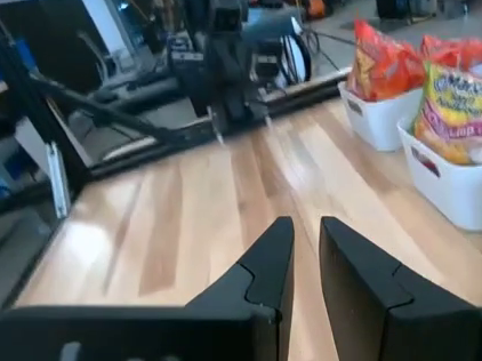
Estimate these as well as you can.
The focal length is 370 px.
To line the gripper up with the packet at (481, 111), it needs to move 7.0 inches to the right.
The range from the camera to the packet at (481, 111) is 13.2 inches.
